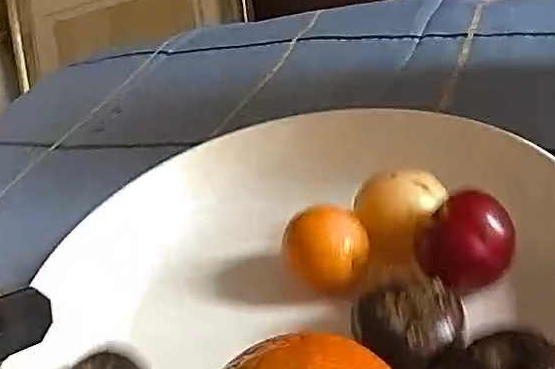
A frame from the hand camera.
Q: Which way should the camera turn, right or left, for the plate at (173,273) to leave the frame before whatever is at the centre of the current view does?
A: right
Q: If this image were displayed normally, would the small red fruit at (466,242) show up on the left or right half?
A: right
